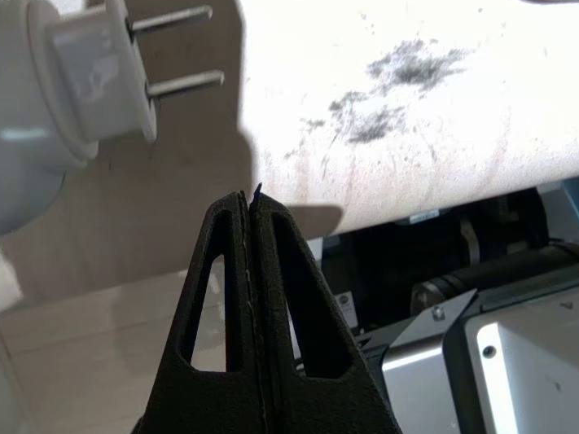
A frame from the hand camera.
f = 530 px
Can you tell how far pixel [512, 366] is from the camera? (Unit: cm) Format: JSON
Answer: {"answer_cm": 45.0}
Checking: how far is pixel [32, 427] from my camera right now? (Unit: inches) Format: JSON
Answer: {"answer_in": 40.4}
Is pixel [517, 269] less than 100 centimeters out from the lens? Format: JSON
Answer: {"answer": true}
